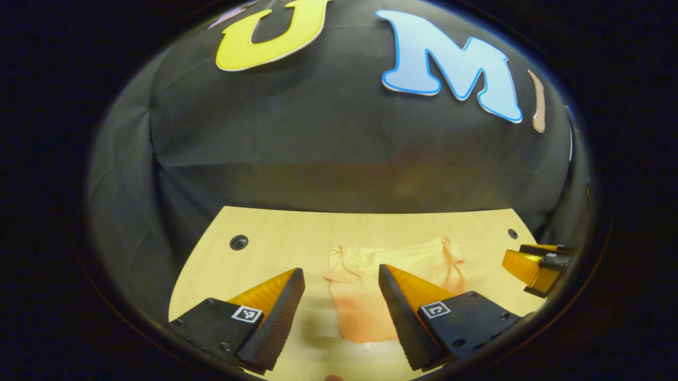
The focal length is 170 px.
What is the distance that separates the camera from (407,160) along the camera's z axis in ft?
0.905

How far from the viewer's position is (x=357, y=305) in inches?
7.37

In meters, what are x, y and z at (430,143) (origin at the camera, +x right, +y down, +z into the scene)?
(0.156, -0.098, 0.248)

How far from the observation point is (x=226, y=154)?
269 mm

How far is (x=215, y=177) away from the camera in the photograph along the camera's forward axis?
0.997 feet

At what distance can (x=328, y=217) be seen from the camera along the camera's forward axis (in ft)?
1.116

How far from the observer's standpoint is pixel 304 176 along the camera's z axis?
304 mm

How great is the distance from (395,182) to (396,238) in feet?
0.393

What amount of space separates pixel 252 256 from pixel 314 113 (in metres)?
0.286

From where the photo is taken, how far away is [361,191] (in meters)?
0.325

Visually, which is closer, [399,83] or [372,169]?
[399,83]

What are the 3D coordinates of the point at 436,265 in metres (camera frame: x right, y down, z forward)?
(0.166, 0.140, 0.231)

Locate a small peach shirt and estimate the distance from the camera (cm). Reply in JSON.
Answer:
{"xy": [370, 296], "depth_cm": 19.7}

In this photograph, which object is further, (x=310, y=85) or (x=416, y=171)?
(x=416, y=171)

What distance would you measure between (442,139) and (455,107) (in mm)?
72

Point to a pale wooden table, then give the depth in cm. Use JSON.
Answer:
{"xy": [265, 238], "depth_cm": 28.7}

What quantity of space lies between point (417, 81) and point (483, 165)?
0.786 ft

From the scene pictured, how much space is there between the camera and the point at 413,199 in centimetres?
33.3
